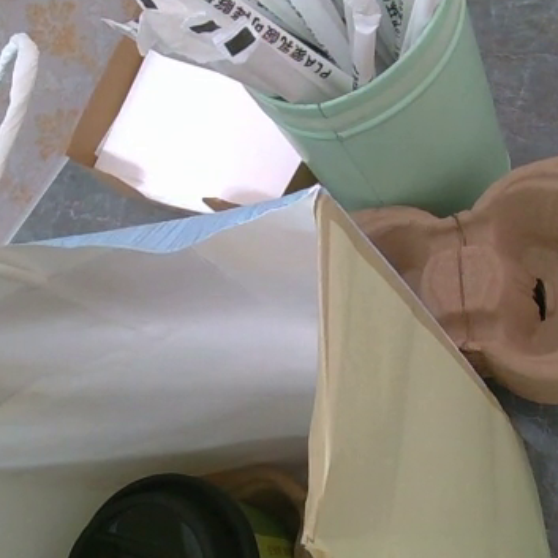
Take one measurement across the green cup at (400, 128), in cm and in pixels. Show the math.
Actual size ≈ 9.6 cm
Endpoints: (313, 173), (488, 84)
Apparent size = sqrt((488 - 313)^2 + (173 - 84)^2) = 196 px
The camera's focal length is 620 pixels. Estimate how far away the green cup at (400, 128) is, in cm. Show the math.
Distance from the camera = focal length * actual size / apparent size = 620 * 9.6 / 196 = 30.4 cm
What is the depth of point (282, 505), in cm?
33.7
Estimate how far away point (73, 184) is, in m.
0.539
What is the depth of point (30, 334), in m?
0.171
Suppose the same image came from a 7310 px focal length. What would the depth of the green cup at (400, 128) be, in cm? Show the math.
Distance from the camera = focal length * actual size / apparent size = 7310 * 9.6 / 196 = 358.0 cm
